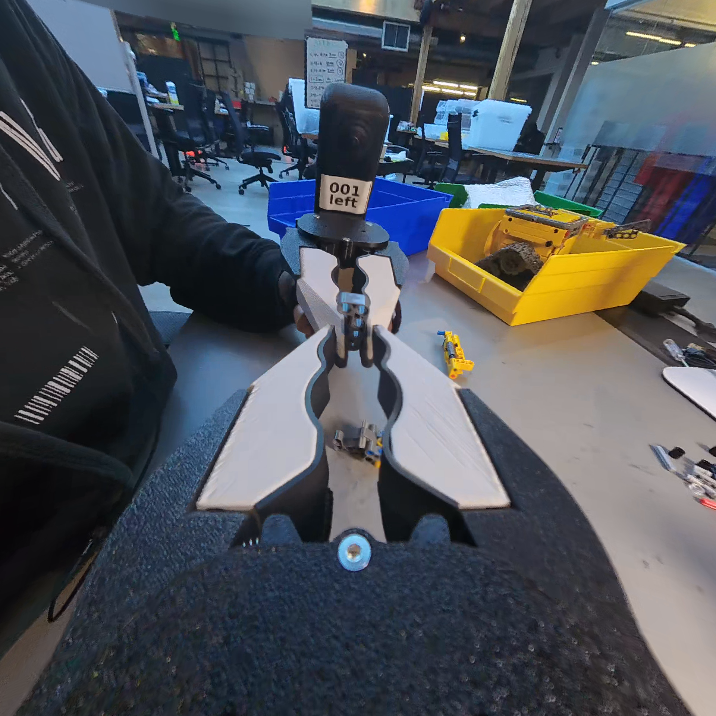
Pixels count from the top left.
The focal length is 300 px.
**How much farther away does the point at (x=306, y=52) sit than the point at (x=110, y=374)? Roughly is fine.**
155 cm.

**distance the point at (x=449, y=128) and the point at (x=306, y=52)
Roughly is fine.**
183 cm.

**Please tell me whether the point at (x=442, y=323) or the point at (x=449, y=128) is farther from the camera.**
The point at (x=449, y=128).

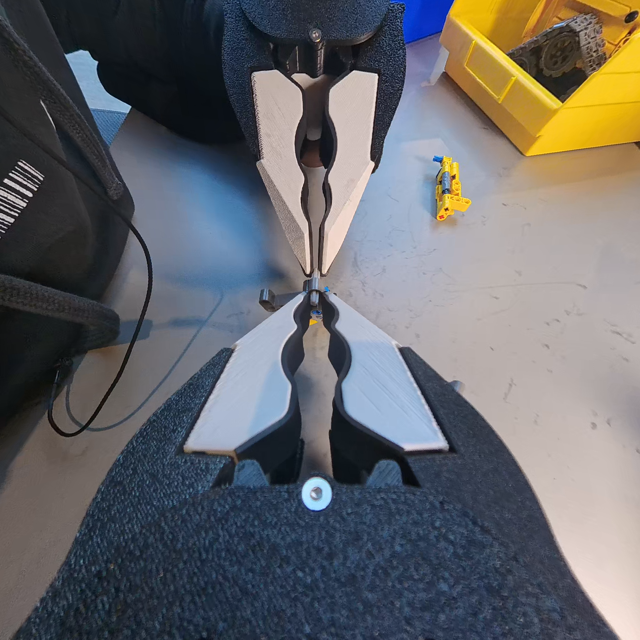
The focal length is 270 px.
**How much farther away does the point at (x=480, y=207) sit than the point at (x=4, y=30)? Roughly is fine.**
14 cm.

**distance the point at (x=123, y=330) and the point at (x=4, y=30)
Roughly is fine.**
14 cm.

**Please tell me whether the point at (x=123, y=330) or the point at (x=633, y=349) is farther from the camera.**
The point at (x=633, y=349).

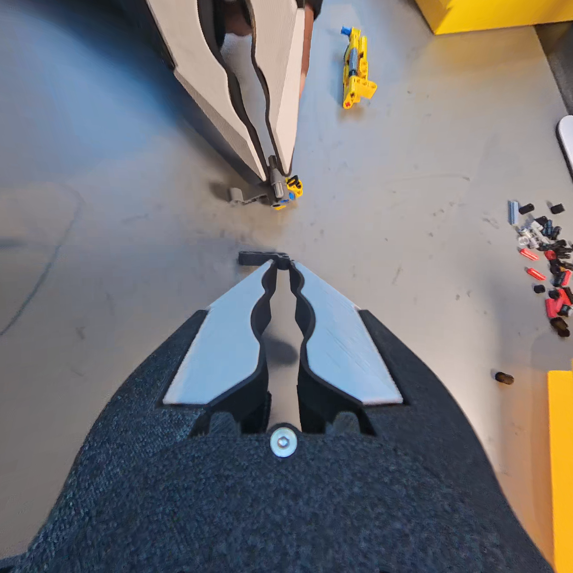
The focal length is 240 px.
**How much farther away does the point at (x=536, y=295) sit than the point at (x=380, y=280)? Roughly is fine.**
3 cm.

**distance the point at (x=536, y=295) and the point at (x=482, y=90)
Roughly is fine.**
22 cm.

**Please tell me whether the point at (x=148, y=358) or the point at (x=565, y=219) is farther from the camera.**
The point at (x=565, y=219).

